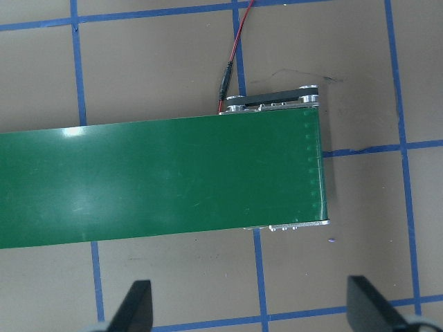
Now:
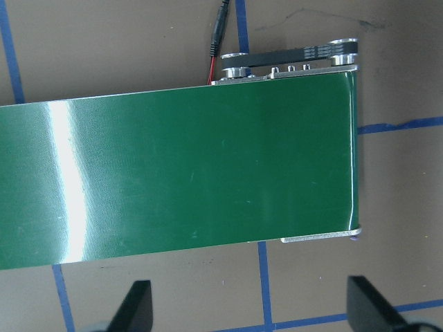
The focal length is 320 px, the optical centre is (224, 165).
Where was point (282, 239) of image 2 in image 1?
[270, 227]
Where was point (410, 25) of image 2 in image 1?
[361, 79]
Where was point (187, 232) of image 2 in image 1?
[199, 219]
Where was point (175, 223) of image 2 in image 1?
[191, 211]
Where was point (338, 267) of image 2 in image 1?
[321, 265]
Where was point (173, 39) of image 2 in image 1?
[193, 88]
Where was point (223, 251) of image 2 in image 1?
[227, 248]
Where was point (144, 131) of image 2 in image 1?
[172, 144]
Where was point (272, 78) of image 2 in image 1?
[260, 110]
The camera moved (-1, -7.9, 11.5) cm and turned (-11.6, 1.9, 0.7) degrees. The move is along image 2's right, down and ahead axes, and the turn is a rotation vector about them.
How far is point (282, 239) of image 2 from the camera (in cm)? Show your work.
In image 1: (270, 227)
Lens distortion: small
With the camera's turn undone = (270, 227) rotated by (11.6, -1.9, -0.7) degrees = (259, 161)
Parallax in y = 161 - 239 = -78 px
Pixels from centre = 161 - 165 = -4 px
Depth = (focal length · move down - pixels from centre · move ahead) / parallax = (320 · (-7.9) - (-4) · 11.5) / (-78) = (-2528 - (-46)) / (-78) = -2482 / (-78) = 31.8 cm
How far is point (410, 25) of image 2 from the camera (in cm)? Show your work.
In image 1: (361, 79)
Lens distortion: small
With the camera's turn undone = (361, 79) rotated by (11.6, -1.9, -0.7) degrees = (357, 5)
Parallax in x = 357 - 410 = -53 px
Pixels from centre = 357 - 224 = 133 px
Depth = (focal length · move right - pixels from centre · move ahead) / parallax = (320 · (-1) - 133 · 11.5) / (-53) = (-320 - 1529.5) / (-53) = -1849.5 / (-53) = 34.9 cm
